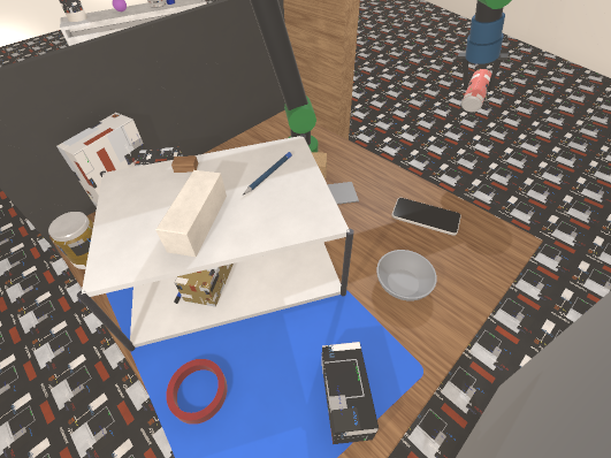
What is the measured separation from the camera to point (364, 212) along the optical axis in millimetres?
895

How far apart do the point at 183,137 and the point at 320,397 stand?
2.508 feet

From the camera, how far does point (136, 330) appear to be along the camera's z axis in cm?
68.3

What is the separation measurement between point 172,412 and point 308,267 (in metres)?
0.366

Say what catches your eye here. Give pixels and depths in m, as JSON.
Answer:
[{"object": "tile", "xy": [343, 192], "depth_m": 0.938}, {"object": "can", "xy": [476, 90], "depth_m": 0.975}, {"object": "block", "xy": [192, 213], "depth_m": 0.544}]

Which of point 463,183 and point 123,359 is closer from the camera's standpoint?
point 123,359

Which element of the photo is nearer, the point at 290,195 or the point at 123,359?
the point at 290,195

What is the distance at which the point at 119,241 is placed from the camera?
587mm

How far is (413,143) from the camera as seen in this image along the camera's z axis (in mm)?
2216

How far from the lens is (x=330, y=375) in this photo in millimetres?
559

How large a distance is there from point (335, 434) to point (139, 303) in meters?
0.458

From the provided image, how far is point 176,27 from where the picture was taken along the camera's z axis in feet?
2.664

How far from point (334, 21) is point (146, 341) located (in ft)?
4.553

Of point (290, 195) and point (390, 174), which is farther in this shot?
point (390, 174)

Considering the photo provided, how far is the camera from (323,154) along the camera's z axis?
3.210 ft

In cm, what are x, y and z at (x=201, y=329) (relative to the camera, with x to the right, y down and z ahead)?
(-20.2, 19.7, 69.3)

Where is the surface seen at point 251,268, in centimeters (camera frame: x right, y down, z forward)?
(-11.8, 8.6, 77.3)

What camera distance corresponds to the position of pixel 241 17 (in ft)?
3.011
